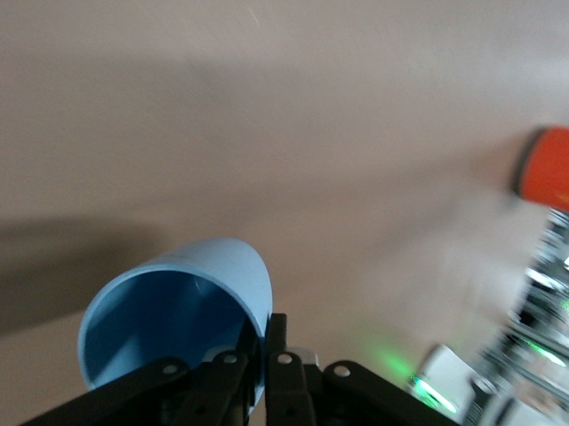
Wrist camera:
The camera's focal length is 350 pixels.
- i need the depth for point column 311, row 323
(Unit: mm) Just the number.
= 450
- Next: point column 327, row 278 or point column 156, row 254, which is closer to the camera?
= point column 156, row 254
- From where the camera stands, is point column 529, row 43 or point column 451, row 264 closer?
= point column 529, row 43
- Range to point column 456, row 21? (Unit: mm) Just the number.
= 434
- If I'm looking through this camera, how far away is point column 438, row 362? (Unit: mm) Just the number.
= 816
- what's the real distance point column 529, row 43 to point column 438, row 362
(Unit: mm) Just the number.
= 690
